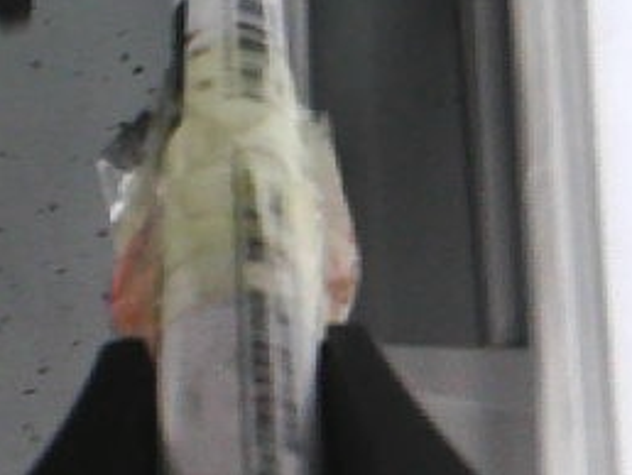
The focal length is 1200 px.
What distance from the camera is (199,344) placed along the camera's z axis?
4.04 inches

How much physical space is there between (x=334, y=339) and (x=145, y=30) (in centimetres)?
103.0

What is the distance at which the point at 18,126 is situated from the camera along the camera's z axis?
1073 mm

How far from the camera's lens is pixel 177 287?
109mm

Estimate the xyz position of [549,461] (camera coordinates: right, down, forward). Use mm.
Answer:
(56, 53, 304)

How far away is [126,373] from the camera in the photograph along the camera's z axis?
105mm

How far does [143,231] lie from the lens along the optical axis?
12.6 centimetres

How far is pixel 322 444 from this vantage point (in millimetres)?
101

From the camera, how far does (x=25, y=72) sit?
108.0 centimetres

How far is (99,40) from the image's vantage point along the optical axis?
1.098m

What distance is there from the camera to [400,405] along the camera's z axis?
0.328 ft

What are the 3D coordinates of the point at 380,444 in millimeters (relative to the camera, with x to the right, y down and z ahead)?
(5, 15, 94)

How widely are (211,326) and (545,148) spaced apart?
0.215 meters

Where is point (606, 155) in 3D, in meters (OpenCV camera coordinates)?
(0.072, -0.021, 0.302)

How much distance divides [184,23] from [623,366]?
187mm
